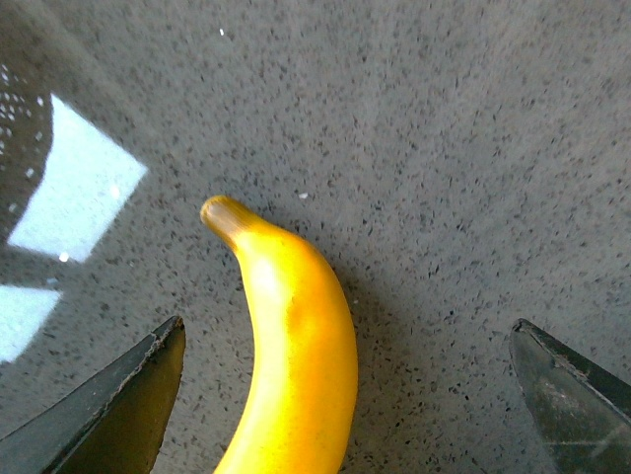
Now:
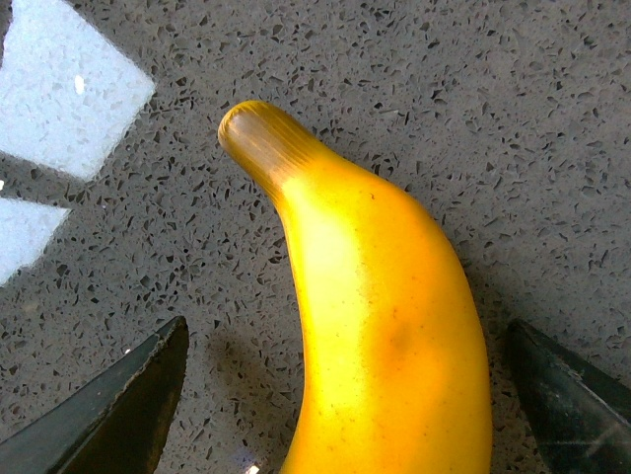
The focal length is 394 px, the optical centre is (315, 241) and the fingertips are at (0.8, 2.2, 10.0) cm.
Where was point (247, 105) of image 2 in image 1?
[216, 198]
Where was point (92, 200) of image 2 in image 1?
[123, 262]
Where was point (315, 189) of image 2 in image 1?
[254, 241]
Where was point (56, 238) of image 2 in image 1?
[100, 287]
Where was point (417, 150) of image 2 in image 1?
[320, 215]
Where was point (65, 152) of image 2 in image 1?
[106, 233]
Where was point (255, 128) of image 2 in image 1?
[221, 211]
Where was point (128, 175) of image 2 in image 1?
[146, 244]
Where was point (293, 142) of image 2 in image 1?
[241, 217]
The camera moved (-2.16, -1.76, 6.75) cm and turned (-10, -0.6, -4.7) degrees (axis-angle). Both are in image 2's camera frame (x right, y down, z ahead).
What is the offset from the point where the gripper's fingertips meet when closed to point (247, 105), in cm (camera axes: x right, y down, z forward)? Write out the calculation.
Same point in image 1: (216, 198)
Lens distortion: small
Corrected for the turn = (216, 198) rotated by (10, 0.6, 4.7) degrees = (224, 118)
Parallax in x = 224 − 247 = -23 px
Pixels from centre = 224 − 315 = -91 px
Depth = (focal length × move right − pixels from centre × move ahead) ÷ parallax = (394 × (-2.16) − (-91) × 6.75) ÷ (-23) = (-851.04 − (-614.25)) ÷ (-23) = -236.79 ÷ (-23) = 10.3 cm
Right of the camera = (x − centre x) × depth ÷ focal length = (247 − 315) × 10.3 ÷ 394 = -1.8 cm
Down from the camera = (y − centre y) × depth ÷ focal length = (105 − 241) × 10.3 ÷ 394 = -3.6 cm
From the fingertips = (right, down, depth) − fingertips = (-1.8, -3.6, 10.3) − (0.8, 2.2, 10.0) = (-2.6, -5.8, 0.3) cm
Would the fingertips close on that exact spot? no
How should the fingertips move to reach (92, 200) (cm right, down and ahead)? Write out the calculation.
Same point in image 1: (123, 262)
Lens distortion: small
Corrected for the turn = (123, 262) rotated by (10, 0.6, 4.7) degrees = (128, 177)
Parallax in x = 128 − 92 = 36 px
Pixels from centre = 128 − 315 = -187 px
Depth = (focal length × move right − pixels from centre × move ahead) ÷ parallax = (394 × (-2.16) − (-187) × 6.75) ÷ 36 = (-851.04 − (-1262.25)) ÷ 36 = 411.21 ÷ 36 = 11.4 cm
Right of the camera = (x − centre x) × depth ÷ focal length = (92 − 315) × 11.4 ÷ 394 = -6.5 cm
Down from the camera = (y − centre y) × depth ÷ focal length = (200 − 241) × 11.4 ÷ 394 = -1.2 cm
From the fingertips = (right, down, depth) − fingertips = (-6.5, -1.2, 11.4) − (0.8, 2.2, 10.0) = (-7.3, -3.4, 1.4) cm
Would the fingertips close on that exact spot? no
